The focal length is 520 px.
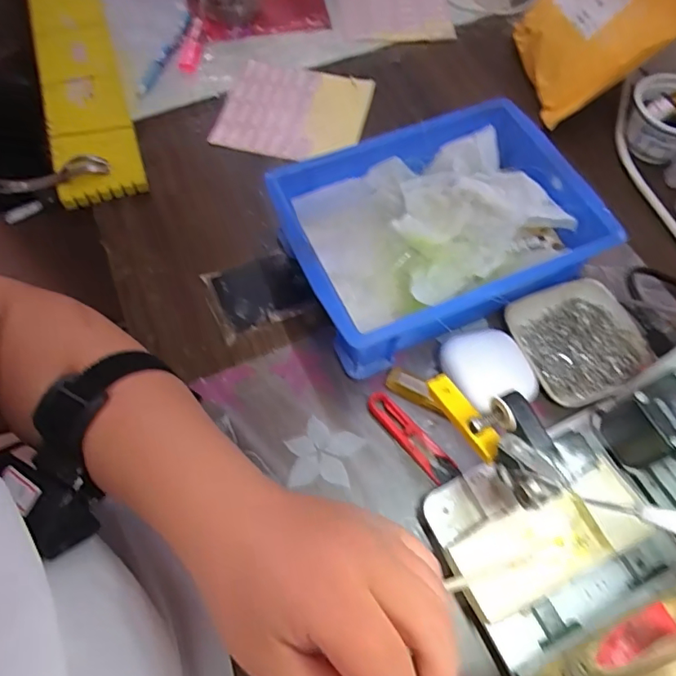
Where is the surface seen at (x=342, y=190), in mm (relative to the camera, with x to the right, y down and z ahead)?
(4, -136, 483)

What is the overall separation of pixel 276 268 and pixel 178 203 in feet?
0.465

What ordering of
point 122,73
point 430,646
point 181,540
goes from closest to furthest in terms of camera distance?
point 430,646, point 181,540, point 122,73

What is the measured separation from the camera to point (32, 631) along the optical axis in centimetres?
23.7

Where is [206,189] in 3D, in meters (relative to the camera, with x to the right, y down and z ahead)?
(-0.138, -0.156, 0.546)

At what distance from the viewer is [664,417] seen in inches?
11.95

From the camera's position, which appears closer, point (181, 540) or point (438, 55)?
point (181, 540)

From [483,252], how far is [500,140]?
129mm

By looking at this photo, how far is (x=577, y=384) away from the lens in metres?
0.416

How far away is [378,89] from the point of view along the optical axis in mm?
622

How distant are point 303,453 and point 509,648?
0.187 metres

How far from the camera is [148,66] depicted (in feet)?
1.997

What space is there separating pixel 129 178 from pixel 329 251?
0.218 meters

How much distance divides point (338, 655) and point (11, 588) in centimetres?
15.6

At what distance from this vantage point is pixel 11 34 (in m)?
0.726

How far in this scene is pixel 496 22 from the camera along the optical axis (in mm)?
648

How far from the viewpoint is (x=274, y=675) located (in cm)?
20.6

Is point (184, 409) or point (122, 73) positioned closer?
point (184, 409)

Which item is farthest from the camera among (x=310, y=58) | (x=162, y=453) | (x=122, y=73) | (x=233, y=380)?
(x=310, y=58)

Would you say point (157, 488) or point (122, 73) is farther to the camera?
point (122, 73)

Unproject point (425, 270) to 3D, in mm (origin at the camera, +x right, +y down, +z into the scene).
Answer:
(73, -56, 433)

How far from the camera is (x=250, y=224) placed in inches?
20.61

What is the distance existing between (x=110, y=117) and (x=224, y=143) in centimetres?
12.6
